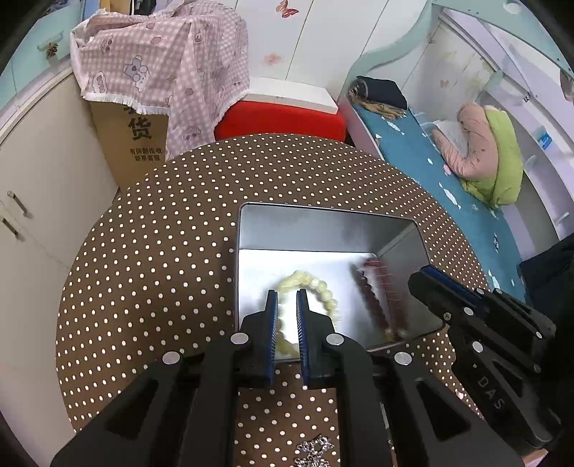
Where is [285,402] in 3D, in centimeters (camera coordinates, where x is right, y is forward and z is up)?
(-0.2, 14.2, -12.6)

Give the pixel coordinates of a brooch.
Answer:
(316, 449)

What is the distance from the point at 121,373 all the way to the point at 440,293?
24.3cm

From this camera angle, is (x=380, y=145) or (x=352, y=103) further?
(x=352, y=103)

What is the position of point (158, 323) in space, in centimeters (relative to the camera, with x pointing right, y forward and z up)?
(-10.5, 14.8, -6.6)

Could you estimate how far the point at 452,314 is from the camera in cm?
9.8

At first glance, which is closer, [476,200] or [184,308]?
[184,308]

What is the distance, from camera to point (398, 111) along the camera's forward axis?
1104mm

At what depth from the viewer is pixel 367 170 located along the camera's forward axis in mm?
301

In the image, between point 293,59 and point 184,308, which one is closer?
point 184,308

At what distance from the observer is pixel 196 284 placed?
0.172 m

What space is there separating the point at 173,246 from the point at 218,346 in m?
0.137

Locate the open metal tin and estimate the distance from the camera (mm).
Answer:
[323, 230], 174 mm

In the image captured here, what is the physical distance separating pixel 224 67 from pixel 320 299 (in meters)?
0.939

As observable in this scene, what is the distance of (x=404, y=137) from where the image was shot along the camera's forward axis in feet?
3.434

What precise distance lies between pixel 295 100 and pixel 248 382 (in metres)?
1.263

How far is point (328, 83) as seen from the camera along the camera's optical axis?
1206mm

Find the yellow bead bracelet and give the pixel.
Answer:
[323, 287]

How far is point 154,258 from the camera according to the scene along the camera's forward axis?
17.2 centimetres

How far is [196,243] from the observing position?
19.0 centimetres
